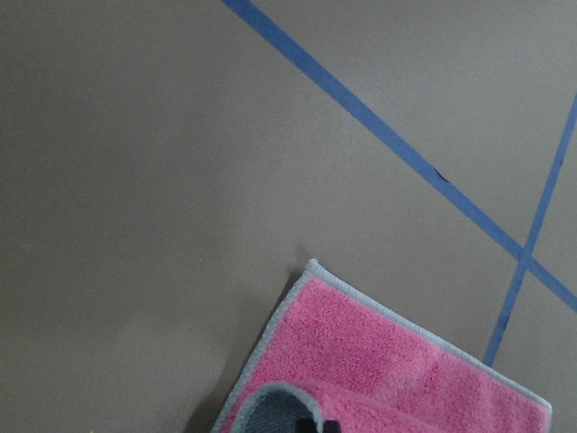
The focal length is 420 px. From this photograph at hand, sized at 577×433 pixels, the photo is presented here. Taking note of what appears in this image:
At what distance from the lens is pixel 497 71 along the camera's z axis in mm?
280

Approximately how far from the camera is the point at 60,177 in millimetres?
165

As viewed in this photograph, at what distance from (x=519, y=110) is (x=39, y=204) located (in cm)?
29.6

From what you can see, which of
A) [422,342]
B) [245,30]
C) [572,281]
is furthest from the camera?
[572,281]

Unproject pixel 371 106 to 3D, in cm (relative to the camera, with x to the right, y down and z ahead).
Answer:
(4.6, -6.2, 23.3)

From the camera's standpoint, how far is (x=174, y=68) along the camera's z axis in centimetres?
18.5

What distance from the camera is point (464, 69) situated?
0.266m

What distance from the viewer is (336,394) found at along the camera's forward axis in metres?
0.208

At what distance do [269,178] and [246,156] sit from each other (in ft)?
0.050

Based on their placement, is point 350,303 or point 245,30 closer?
point 245,30

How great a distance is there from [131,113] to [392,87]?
144 millimetres

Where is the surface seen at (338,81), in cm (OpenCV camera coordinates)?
(2.7, -7.3, 22.3)

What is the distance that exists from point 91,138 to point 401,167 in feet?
0.533

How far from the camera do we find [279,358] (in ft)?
0.667

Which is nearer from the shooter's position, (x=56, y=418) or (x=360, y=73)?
(x=56, y=418)

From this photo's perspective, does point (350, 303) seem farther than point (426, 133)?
No

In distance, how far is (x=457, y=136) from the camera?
0.263 m

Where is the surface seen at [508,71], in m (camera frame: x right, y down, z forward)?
(0.150, -0.100, 0.286)

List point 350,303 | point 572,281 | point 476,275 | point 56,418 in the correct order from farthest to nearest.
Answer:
1. point 572,281
2. point 476,275
3. point 350,303
4. point 56,418

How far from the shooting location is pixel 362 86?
0.230m

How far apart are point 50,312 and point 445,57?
0.253 metres

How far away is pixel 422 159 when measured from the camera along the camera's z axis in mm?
250

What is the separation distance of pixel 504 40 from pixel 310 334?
0.237 metres
